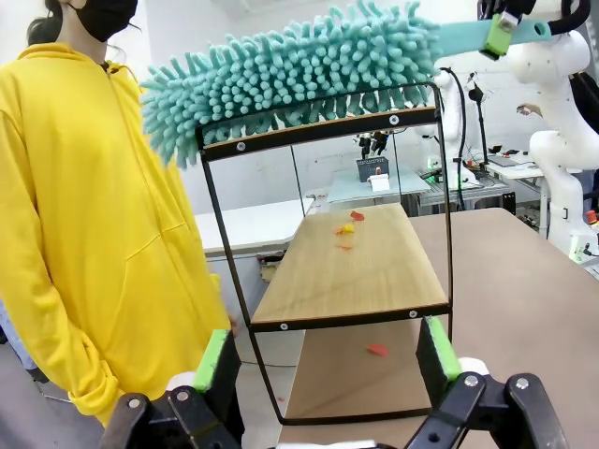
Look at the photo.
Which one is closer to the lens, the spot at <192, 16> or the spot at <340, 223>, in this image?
The spot at <340, 223>.
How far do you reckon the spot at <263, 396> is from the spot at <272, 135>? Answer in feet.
~4.8 ft.
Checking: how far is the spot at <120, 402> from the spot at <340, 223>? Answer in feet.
~1.7 ft.
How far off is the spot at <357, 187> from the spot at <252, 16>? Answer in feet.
~7.7 ft.
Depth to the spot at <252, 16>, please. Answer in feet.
~9.6 ft.
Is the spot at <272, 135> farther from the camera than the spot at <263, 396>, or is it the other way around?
The spot at <263, 396>.
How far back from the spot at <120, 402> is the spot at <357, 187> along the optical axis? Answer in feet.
~6.5 ft.
